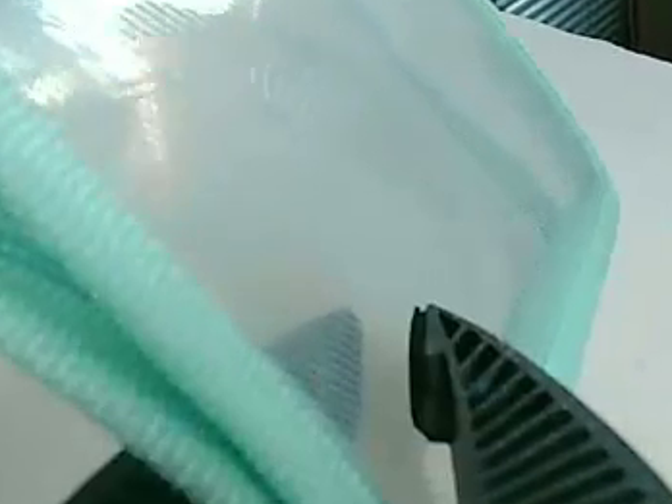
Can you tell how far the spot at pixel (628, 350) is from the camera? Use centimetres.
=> ~36.3 cm
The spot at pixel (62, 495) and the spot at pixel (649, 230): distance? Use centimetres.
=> ~28.0 cm
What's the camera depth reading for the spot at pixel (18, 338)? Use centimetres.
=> ~9.3 cm
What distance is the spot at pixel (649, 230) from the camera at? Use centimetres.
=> ~40.9 cm
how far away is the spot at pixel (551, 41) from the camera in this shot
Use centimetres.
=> ~54.6 cm
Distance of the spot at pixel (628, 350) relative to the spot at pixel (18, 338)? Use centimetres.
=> ~31.3 cm
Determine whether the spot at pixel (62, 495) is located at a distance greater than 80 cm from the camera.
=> no
